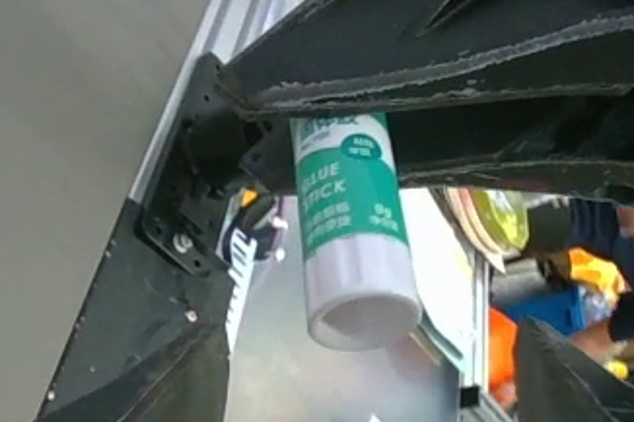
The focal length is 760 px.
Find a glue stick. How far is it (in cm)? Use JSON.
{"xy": [362, 302], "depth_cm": 12.3}
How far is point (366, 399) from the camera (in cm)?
72.1
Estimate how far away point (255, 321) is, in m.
0.609
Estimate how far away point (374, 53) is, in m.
0.143
